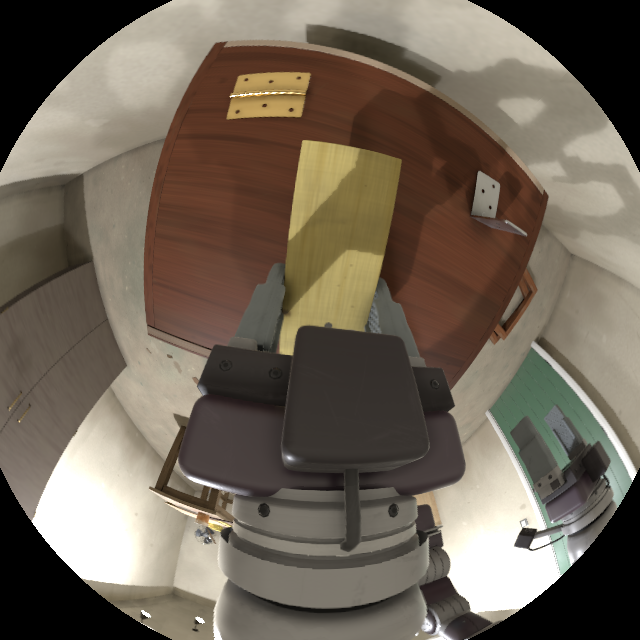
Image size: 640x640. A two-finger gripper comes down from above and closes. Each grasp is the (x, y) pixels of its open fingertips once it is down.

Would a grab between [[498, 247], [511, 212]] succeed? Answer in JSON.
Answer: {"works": true}

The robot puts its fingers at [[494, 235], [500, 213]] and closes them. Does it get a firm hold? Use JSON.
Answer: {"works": true}

